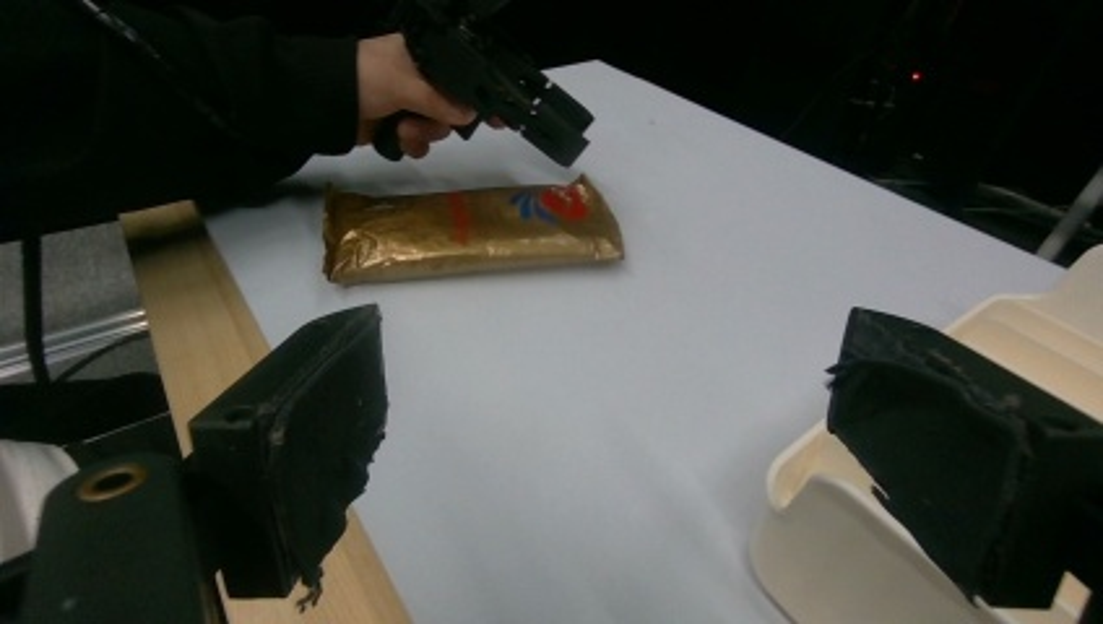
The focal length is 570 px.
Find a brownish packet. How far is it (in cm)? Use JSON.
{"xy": [399, 237], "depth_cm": 35.7}
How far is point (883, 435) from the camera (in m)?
0.083
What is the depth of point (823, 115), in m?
1.521
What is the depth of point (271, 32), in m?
0.355
